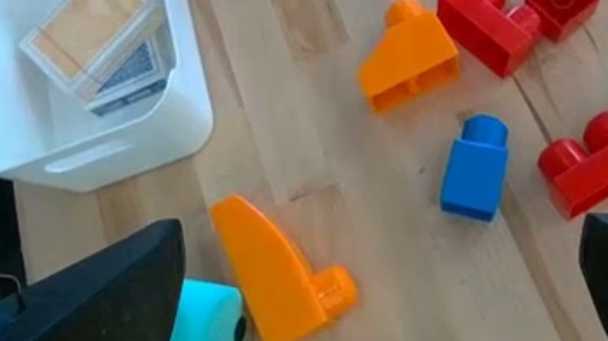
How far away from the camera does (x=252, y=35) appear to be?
0.42 meters

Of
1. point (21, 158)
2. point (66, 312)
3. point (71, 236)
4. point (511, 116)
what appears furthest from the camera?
point (71, 236)

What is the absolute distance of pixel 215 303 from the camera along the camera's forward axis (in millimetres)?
307

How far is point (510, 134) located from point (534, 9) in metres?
0.08

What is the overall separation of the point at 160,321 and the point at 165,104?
0.25 meters

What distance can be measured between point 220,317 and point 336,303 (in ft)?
0.21

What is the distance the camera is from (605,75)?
0.34 meters

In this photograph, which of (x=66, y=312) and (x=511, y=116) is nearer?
(x=66, y=312)

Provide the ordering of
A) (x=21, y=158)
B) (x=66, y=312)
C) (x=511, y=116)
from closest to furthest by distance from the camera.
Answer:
(x=66, y=312), (x=511, y=116), (x=21, y=158)

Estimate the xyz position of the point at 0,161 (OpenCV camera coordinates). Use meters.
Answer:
(-0.185, -0.006, 0.358)

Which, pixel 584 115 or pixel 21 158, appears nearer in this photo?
pixel 584 115

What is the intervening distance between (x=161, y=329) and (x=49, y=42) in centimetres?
36.8

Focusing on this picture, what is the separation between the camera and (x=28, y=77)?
1.389 feet

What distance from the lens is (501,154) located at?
1.029 ft

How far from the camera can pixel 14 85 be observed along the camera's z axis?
405 millimetres

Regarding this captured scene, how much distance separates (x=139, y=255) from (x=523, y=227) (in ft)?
0.94

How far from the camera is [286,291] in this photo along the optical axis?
0.33 metres

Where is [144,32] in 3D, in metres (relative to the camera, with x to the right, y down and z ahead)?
(-0.112, -0.098, 0.404)

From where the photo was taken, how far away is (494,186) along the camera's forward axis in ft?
1.02

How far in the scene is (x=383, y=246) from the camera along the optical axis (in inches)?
13.73

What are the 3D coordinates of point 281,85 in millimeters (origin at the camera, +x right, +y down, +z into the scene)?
(-15, -60, 400)

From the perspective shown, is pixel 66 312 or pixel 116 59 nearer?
pixel 66 312

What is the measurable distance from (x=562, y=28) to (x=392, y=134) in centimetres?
12.4
